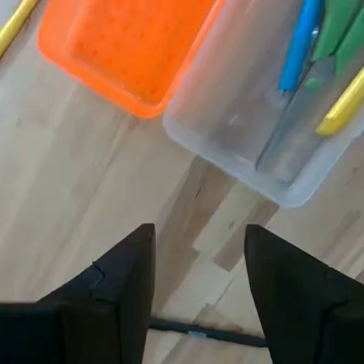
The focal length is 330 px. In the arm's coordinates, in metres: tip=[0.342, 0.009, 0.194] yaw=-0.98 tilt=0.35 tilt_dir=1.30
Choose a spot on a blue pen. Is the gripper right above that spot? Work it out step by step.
Blue pen: at (299, 45)
Going straight down, the gripper lands at: (236, 187)
Error right in the image ≈ 0.049 m
Error up in the image ≈ 0.115 m
Image right, in the arm's axes = (cos(yaw), sin(yaw)) = (cos(-0.98), sin(-0.98)) = (0.557, -0.830)
Image up, in the arm's axes = (-sin(yaw), cos(yaw)) = (0.830, 0.557)
Move = error right · image right + error up · image up = 0.049 · (0.557, -0.830) + 0.115 · (0.830, 0.557) = (0.123, 0.023) m
Target = tip + move = (0.342, 0.009) + (0.123, 0.023) = (0.465, 0.032) m
Length of the move = √(0.123² + 0.023²) = 0.125 m
Lined up (within 0.02 m)? 0.125 ≥ 0.02, so no
